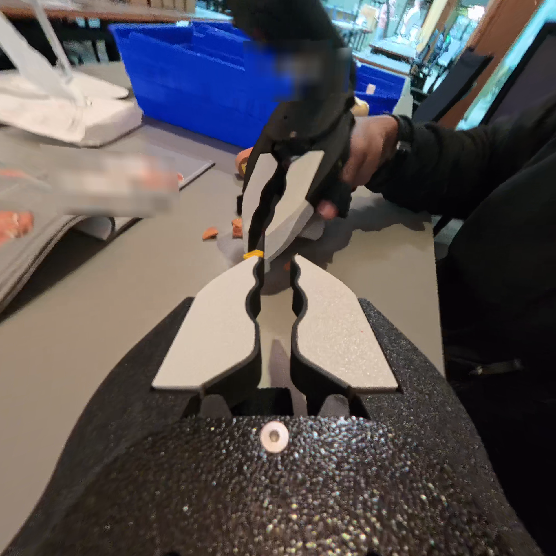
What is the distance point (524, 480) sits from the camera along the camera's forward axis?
14.7 cm

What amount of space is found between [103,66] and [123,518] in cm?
79.5

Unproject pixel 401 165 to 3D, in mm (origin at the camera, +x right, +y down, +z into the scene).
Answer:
(151, -138, 285)

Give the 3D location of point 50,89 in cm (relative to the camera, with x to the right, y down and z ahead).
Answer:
(-32.8, -27.2, 33.7)

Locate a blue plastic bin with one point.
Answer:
(186,78)

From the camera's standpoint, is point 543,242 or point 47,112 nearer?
point 543,242

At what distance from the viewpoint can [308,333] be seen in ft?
0.26

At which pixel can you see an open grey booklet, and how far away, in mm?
(27,240), 166 mm

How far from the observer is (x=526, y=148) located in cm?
26.9

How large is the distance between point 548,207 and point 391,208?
0.565 feet

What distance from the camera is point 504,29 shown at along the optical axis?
3.573ft

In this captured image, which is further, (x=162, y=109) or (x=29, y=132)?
(x=162, y=109)

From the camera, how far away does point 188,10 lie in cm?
214.3

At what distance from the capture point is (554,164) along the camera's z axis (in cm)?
20.7

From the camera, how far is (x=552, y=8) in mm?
3001

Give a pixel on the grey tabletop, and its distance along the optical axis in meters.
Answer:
(90, 301), 0.179 meters

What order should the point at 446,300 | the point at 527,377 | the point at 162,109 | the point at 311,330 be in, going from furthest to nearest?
1. the point at 162,109
2. the point at 446,300
3. the point at 527,377
4. the point at 311,330

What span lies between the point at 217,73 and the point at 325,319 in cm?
38.5

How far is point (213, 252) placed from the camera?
9.14 inches

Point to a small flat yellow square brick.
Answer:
(252, 253)

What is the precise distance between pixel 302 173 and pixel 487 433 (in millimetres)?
234
